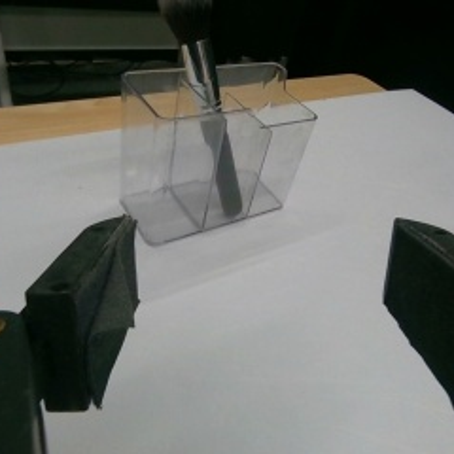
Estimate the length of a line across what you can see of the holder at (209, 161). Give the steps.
Actual span: about 13.3 cm
Opposite edges: (122, 159), (305, 146)
Apparent span = sqrt((305 - 122)^2 + (159 - 146)^2) = 183 px
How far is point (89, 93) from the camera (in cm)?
183.5
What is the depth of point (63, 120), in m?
0.42
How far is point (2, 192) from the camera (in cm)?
30.2
